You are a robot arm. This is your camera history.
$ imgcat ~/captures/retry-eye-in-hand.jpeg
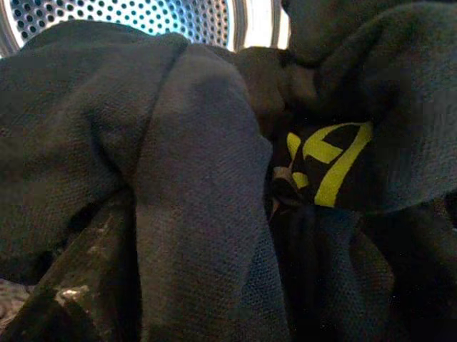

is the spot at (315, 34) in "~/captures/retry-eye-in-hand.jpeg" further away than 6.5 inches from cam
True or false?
false
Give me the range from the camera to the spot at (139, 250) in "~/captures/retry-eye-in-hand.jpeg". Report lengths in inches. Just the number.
2.4
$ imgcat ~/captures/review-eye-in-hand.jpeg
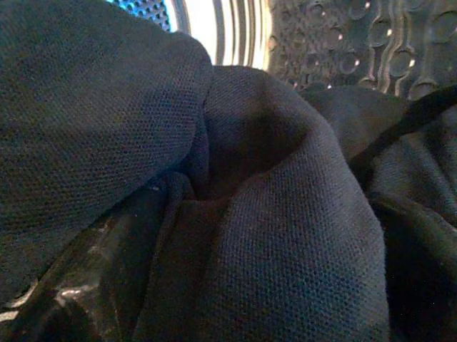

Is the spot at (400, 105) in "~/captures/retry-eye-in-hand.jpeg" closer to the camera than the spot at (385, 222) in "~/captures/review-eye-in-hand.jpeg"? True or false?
true
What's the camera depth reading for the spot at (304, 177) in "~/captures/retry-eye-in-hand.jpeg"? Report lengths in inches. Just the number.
3.5
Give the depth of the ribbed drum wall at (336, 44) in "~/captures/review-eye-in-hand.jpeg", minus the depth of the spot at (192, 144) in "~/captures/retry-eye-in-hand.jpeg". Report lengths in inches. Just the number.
11.8
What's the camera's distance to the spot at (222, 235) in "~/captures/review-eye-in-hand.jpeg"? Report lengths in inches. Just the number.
2.5
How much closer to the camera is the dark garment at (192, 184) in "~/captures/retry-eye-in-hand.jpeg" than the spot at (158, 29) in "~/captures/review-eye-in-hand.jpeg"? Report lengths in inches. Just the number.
1.0
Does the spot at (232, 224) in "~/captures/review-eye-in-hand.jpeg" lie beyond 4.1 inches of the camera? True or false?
false
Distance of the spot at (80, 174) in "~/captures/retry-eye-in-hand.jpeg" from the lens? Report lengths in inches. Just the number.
2.9
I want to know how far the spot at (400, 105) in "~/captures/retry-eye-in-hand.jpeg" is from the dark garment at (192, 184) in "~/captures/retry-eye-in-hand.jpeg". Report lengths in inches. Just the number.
1.7
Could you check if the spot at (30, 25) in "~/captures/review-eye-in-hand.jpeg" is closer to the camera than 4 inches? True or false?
true
